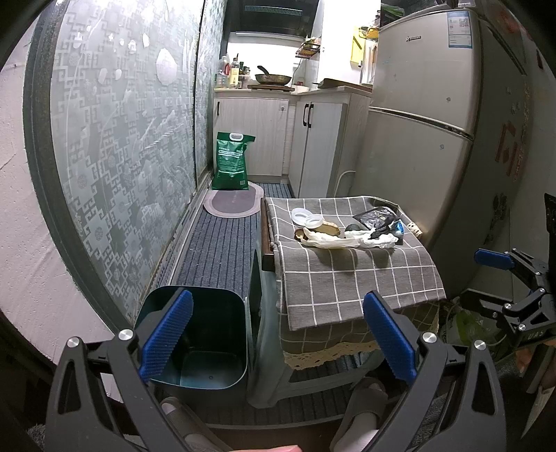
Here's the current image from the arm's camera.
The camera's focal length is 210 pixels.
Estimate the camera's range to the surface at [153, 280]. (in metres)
0.602

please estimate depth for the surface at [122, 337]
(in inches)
2.4

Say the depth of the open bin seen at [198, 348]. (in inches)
21.1

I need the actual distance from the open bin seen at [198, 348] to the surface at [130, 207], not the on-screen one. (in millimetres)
444

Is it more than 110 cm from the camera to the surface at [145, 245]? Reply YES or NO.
NO

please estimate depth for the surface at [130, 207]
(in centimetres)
46.5

